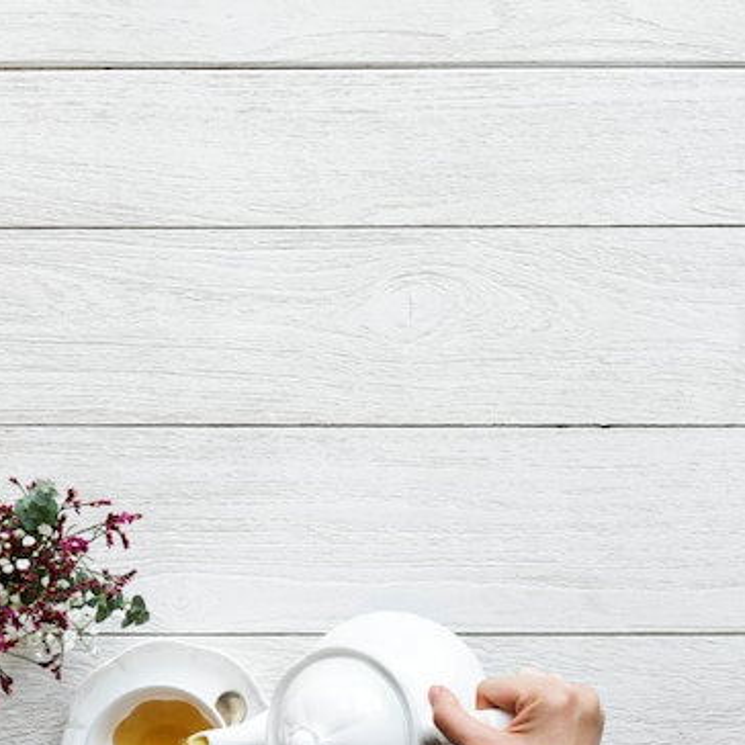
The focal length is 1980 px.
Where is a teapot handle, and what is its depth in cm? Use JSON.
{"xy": [479, 715], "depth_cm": 122.9}
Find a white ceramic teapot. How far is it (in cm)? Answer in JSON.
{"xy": [367, 727], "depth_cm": 119.0}
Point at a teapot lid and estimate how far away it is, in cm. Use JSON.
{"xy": [342, 737], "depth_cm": 118.2}
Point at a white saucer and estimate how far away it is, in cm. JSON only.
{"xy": [205, 688], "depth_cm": 140.4}
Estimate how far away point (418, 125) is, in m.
1.46
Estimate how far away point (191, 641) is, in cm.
144.3
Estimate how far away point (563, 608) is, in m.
1.45
